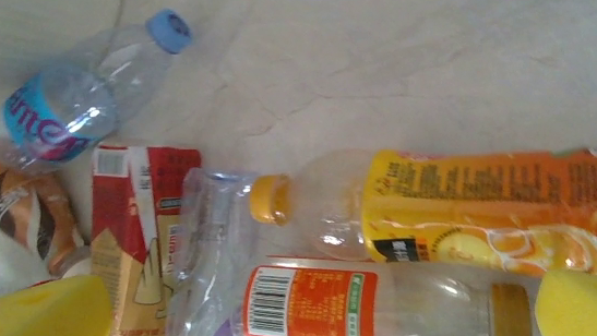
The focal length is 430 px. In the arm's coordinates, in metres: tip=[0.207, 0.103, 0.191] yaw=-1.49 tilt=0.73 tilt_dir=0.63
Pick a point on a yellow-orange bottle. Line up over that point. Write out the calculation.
Yellow-orange bottle: pixel (527, 213)
Where the gripper would land: (430, 240)
Error right in the image ≈ 0.043 m
Error up in the image ≈ 0.013 m
Image right, in the arm's axes = (cos(yaw), sin(yaw)) = (cos(-1.49), sin(-1.49)) = (0.081, -0.997)
Image up, in the arm's axes = (-sin(yaw), cos(yaw)) = (0.997, 0.081)
Move = error right * image right + error up * image up = 0.043 * (0.081, -0.997) + 0.013 * (0.997, 0.081) = (0.016, -0.042) m
Goal = tip + move = (0.207, 0.103) + (0.016, -0.042) = (0.223, 0.061) m
Distance to move = sqrt(0.016^2 + (-0.042)^2) = 0.045 m
Lined up before moving (within 0.02 m)? 0.045 >= 0.02, so no
